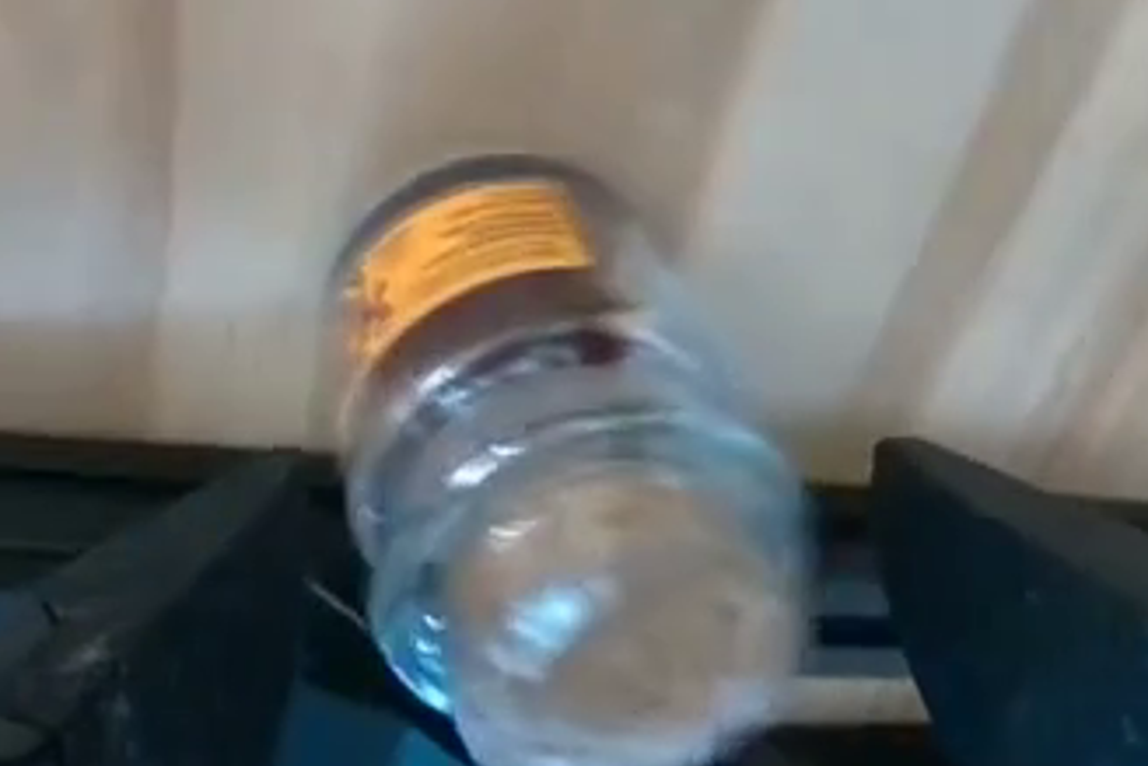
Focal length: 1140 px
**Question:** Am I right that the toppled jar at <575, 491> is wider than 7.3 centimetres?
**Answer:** no

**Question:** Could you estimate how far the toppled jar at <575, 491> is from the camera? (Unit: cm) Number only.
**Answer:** 10

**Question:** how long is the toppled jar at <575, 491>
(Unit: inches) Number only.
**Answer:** 3

